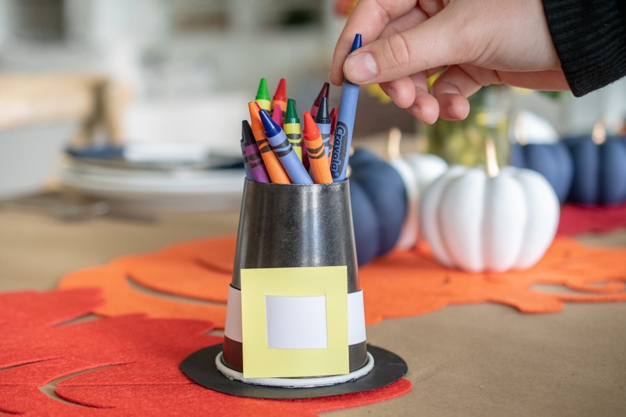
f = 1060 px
[request] Compute the real length of the metal tin cup at [293, 245].
[reply] roughly 88 mm
[request] Compute the real length of the pilgrim hat craft at [295, 298].
[reply] roughly 125 mm
[request] What distance separates the pilgrim hat craft at [295, 298] from the camera?
[reply] roughly 461 mm
[request] What's the minimum gripper opening that fits around the blue crayon at [344, 124]?
[reply] roughly 7 mm
[request] From this vantage point, how far off is the blue crayon at [344, 124]?
[reply] roughly 470 mm
[request] depth from camera for the metal tin cup at [293, 245]
[reply] roughly 464 mm
